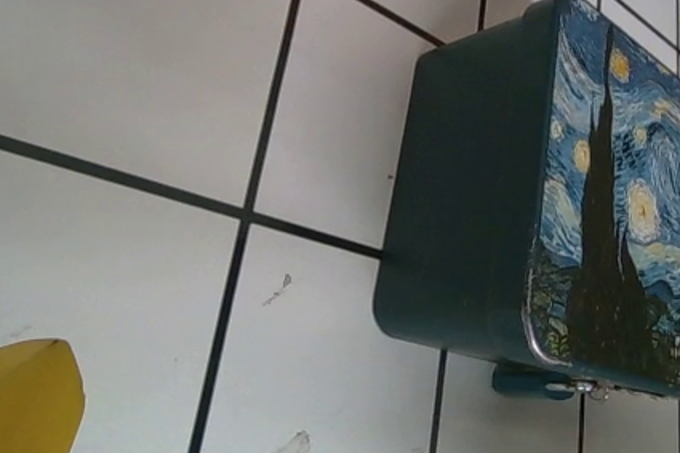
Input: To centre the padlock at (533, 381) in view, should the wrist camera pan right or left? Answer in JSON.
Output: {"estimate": "right"}
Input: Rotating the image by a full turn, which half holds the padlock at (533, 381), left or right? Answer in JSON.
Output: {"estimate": "right"}
